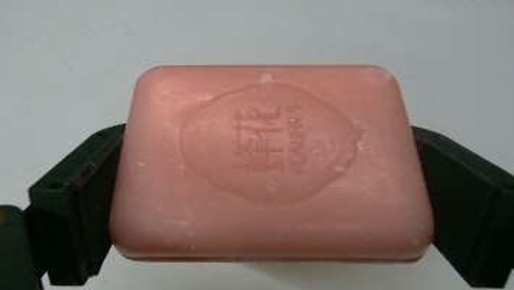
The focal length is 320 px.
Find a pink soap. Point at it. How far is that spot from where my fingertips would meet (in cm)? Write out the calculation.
Where the fingertips would meet: pixel (261, 147), depth ≈ 11.2 cm
Pink soap: pixel (270, 174), depth ≈ 7.3 cm
Ahead = object depth − fingertip depth = 7.3 − 11.2 = -3.9 cm
Right of the fingertips ≈ -0.1 cm
Down from the fingertips ≈ 0.4 cm
Total distance = √(ahead² + right² + down²) = √((-3.9)² + (-0.1)² + 0.4²) = 3.9 cm
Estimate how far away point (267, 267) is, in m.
0.192
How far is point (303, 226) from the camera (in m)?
0.068
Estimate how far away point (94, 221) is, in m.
0.070
